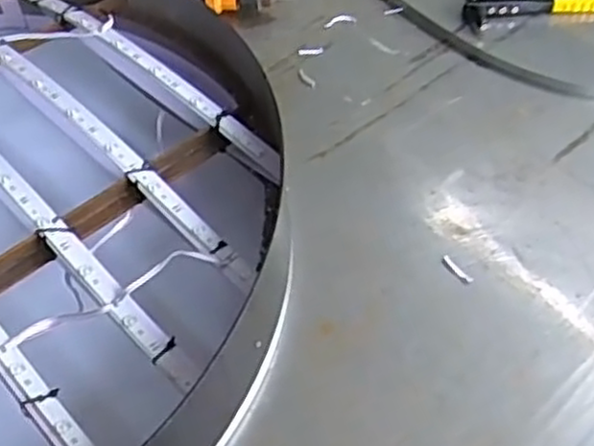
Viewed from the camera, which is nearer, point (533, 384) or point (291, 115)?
point (533, 384)

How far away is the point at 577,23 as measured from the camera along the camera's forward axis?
1.267 metres

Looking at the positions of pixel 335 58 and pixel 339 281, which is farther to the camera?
pixel 335 58

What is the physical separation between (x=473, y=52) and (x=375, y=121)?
23.4 cm

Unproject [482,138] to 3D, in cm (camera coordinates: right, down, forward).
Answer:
(27.2, -12.4, 106.9)

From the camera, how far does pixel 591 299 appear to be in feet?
2.872

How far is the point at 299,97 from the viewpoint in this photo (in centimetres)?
111.2

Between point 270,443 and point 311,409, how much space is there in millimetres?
55

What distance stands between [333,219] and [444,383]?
26.0 centimetres

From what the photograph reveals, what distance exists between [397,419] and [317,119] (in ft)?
1.553

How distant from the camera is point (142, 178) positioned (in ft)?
2.834

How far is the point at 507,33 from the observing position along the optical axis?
1.225 metres

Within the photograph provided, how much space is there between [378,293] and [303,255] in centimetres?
10.5

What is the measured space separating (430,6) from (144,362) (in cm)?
82.7

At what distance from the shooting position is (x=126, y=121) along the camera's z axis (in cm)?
107.1

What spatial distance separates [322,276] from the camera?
2.974 ft

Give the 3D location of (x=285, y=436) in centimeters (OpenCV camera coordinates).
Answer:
(-1.1, 21.9, 76.7)

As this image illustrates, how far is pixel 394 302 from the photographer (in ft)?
2.877

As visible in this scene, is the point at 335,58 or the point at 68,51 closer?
the point at 68,51

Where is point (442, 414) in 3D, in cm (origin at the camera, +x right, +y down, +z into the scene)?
(15.8, 20.7, 79.5)

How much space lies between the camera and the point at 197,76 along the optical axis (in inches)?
41.51

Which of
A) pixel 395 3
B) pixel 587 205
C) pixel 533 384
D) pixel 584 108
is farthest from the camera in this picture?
pixel 395 3

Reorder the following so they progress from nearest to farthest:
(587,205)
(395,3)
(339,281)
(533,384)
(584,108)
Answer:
1. (533,384)
2. (339,281)
3. (587,205)
4. (584,108)
5. (395,3)
